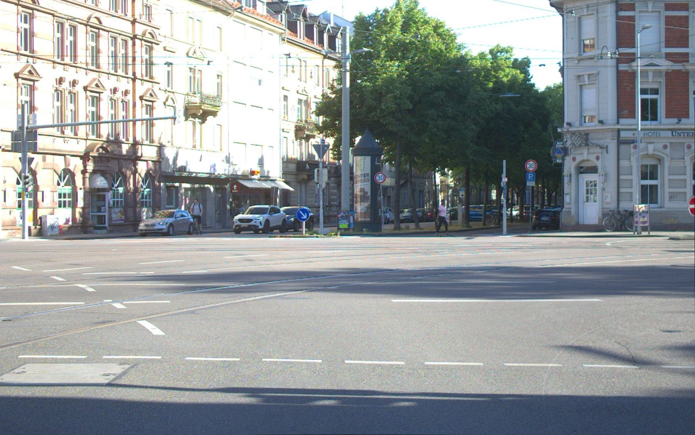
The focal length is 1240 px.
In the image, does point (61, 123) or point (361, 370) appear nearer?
point (361, 370)

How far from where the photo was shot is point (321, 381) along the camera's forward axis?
981 cm

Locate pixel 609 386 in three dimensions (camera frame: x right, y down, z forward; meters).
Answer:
(2.11, 1.37, 9.91)

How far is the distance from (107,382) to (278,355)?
2.12 metres

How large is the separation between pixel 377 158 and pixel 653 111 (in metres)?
14.4

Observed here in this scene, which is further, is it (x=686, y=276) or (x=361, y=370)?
(x=686, y=276)

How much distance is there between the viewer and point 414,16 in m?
69.8

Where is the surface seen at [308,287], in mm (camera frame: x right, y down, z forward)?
(-561, 1129, 18999)

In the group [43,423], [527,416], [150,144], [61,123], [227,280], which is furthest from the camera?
[150,144]

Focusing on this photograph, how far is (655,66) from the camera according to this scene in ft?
188

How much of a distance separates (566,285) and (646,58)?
131 feet

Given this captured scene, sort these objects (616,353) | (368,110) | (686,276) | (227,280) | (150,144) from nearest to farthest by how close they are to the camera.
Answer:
(616,353)
(227,280)
(686,276)
(368,110)
(150,144)

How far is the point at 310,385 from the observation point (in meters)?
9.59

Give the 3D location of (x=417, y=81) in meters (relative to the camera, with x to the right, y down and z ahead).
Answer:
(3.98, -7.21, 68.70)

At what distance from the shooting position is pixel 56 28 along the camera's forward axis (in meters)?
63.5

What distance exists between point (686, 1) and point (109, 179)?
31.8 metres

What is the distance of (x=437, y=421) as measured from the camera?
27.0ft

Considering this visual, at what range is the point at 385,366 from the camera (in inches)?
423

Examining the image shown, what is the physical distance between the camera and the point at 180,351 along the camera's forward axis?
11442 millimetres

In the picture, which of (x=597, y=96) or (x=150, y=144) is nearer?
(x=597, y=96)

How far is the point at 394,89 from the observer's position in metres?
66.4

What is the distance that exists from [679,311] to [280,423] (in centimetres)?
917

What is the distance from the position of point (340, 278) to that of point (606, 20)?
4046 centimetres
